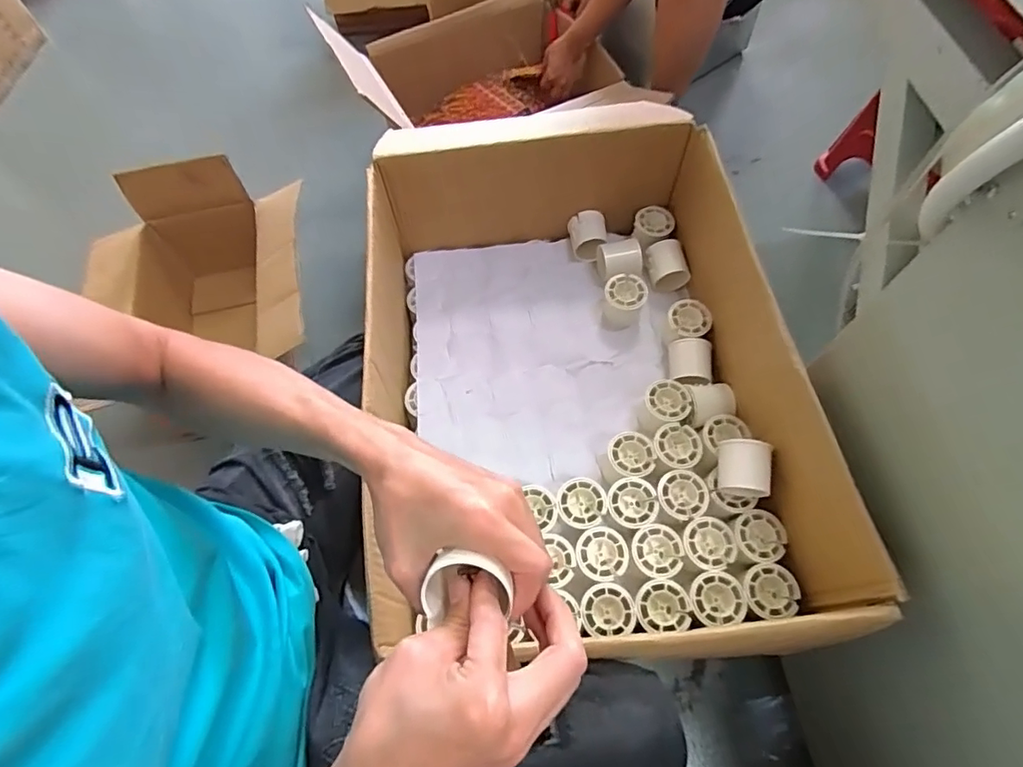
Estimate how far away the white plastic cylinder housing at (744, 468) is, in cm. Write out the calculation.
Opposite edges: (745, 438), (745, 497)
Physical span ≈ 6.3 cm
Span in the image = 497 - 438 = 59 px
Focal length ≈ 540 px
Distance from the camera = focal length × physical span / span in the image = 540 × 6.3 / 59 = 57.7 cm
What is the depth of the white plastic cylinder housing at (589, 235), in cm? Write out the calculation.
Opposite edges: (587, 210), (587, 261)
Physical span ≈ 7.4 cm
Span in the image = 261 - 210 = 51 px
Distance from the camera = focal length × physical span / span in the image = 540 × 7.4 / 51 = 78.4 cm
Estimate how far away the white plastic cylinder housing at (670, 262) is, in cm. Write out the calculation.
Opposite edges: (658, 241), (674, 291)
Physical span ≈ 7.4 cm
Span in the image = √((674 - 658)² + (291 - 241)²) = 52 px
Distance from the camera = focal length × physical span / span in the image = 540 × 7.4 / 52 = 76.8 cm
